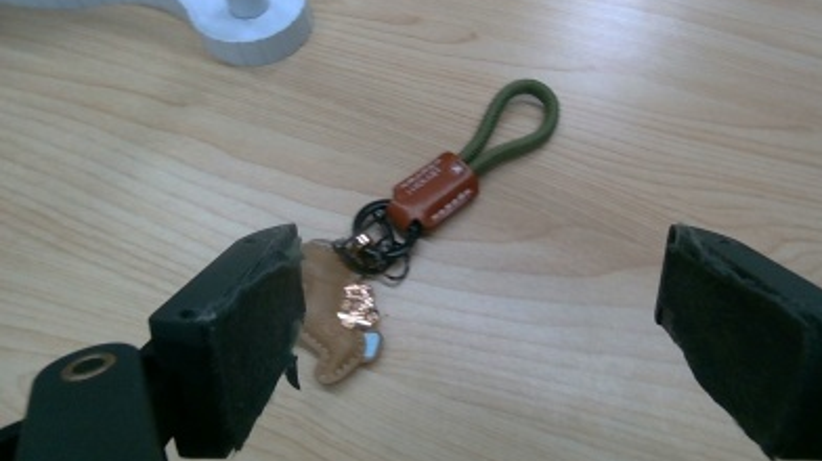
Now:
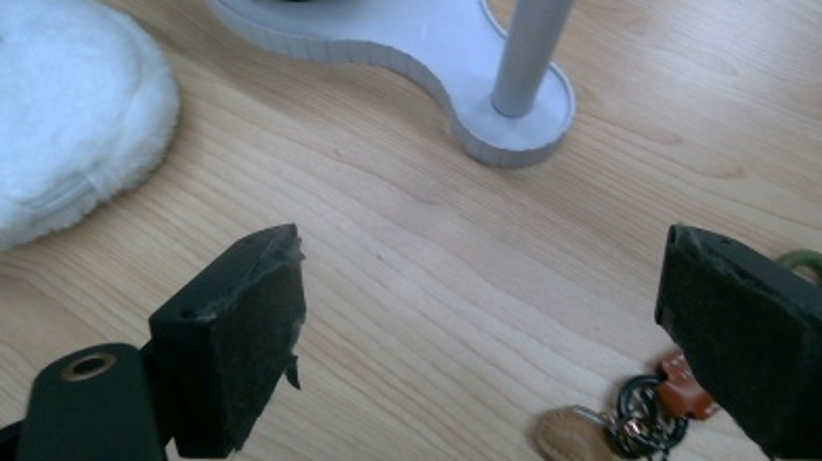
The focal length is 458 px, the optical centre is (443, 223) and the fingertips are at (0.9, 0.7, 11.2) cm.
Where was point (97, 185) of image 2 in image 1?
out of view
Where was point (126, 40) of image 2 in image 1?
out of view
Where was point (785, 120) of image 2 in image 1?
out of view
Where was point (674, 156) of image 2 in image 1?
[412, 32]
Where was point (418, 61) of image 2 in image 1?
out of view
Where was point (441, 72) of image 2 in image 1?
out of view
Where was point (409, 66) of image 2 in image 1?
out of view
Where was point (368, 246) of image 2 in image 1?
[118, 148]
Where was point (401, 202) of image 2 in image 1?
[152, 108]
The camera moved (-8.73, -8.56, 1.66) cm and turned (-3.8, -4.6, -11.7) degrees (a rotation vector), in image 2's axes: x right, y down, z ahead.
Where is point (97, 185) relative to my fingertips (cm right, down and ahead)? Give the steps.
In image 1: out of view, so can't triangulate
Estimated depth ≈ 17.8 cm
Right of the camera ≈ -13.6 cm
Down from the camera ≈ -1.5 cm
From the fingertips = (right, down, depth) − fingertips = (-13.6, -1.5, 17.8) − (0.9, 0.7, 11.2) = (-14.5, -2.2, 6.6) cm
If I closed now, would that point be between the fingertips? no
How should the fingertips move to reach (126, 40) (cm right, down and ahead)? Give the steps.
In image 1: out of view, so can't triangulate
Estimated depth ≈ 19.5 cm
Right of the camera ≈ -13.7 cm
Down from the camera ≈ -7.9 cm
From the fingertips = (right, down, depth) − fingertips = (-13.7, -7.9, 19.5) − (0.9, 0.7, 11.2) = (-14.6, -8.6, 8.3) cm
If I closed now, would that point be between the fingertips? no
